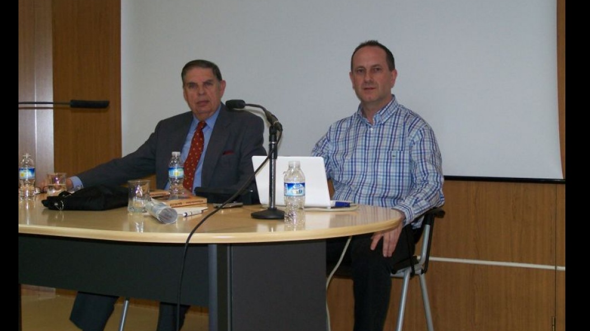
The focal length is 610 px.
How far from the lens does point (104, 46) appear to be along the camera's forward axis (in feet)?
13.8

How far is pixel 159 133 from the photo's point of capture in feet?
11.1

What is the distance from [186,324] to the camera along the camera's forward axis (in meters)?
3.78

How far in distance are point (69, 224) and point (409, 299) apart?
2116 millimetres

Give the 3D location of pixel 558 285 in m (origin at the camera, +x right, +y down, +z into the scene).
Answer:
(1.33, 0.61, 3.12)

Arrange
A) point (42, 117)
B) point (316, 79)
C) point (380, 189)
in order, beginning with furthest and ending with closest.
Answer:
1. point (42, 117)
2. point (316, 79)
3. point (380, 189)

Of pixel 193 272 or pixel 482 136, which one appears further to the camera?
pixel 482 136

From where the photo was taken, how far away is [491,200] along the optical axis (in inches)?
127

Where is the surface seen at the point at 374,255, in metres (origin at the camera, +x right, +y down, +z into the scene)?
(0.33, 0.38, 2.59)

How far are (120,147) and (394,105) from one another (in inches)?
82.1

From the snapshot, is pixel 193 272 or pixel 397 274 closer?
pixel 193 272

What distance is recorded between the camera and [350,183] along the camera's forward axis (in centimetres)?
306

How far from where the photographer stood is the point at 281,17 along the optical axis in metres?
3.78

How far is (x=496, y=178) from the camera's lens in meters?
3.22

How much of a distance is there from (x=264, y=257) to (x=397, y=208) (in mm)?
891

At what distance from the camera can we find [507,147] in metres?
3.21

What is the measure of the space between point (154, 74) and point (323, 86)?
1.25 metres

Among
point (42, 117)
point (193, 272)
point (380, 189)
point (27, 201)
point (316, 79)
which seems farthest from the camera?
point (42, 117)

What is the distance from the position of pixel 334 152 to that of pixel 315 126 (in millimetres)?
515

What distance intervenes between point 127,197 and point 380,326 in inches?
44.8

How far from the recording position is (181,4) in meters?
4.09

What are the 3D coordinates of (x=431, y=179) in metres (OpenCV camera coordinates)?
(0.62, 0.06, 2.78)
